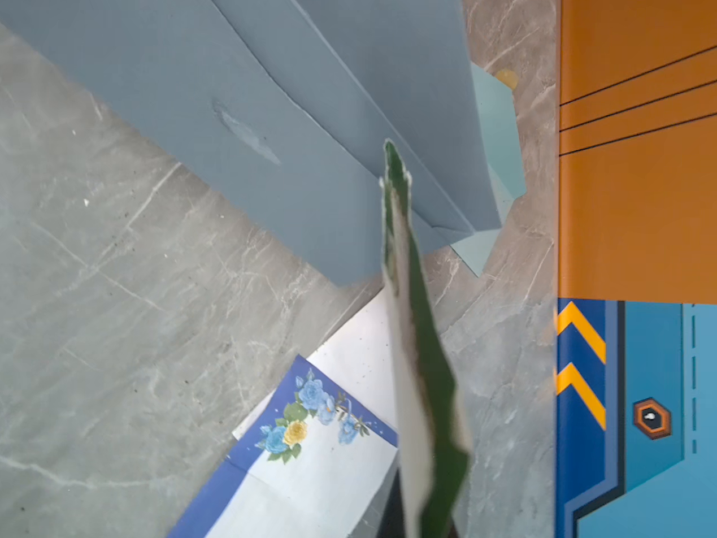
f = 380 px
what is distance of point (380, 508) to the camera
34.3 centimeters.
Does point (545, 250) appear deeper in the image than point (48, 216)? True or false?
True.
Looking at this photo, what's the depth of point (436, 26)?
12.0 centimeters.
Estimate depth: point (178, 249).
26.6 centimeters.
Tell me how far into the scene point (120, 494) sits, measured from the camera.
24.9 centimeters.
What depth would a depth sensor at the camera report for point (94, 341)?
24.4 centimeters.
